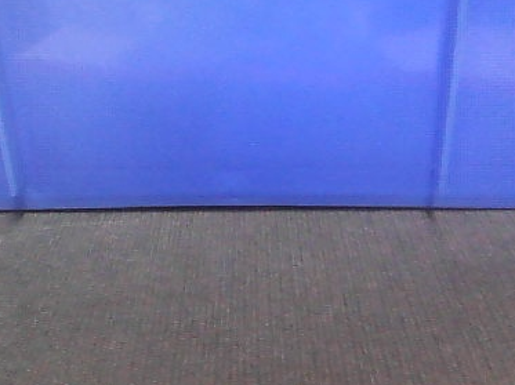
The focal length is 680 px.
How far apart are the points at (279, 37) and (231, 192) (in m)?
0.082
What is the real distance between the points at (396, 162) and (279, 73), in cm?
6.9
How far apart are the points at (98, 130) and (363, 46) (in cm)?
12.2
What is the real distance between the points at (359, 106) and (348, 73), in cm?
1.7
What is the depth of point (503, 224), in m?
0.311
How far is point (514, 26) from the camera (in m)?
0.282
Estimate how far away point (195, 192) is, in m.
0.318
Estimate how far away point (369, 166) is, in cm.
30.7
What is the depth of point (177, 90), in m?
0.292
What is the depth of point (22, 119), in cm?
30.2
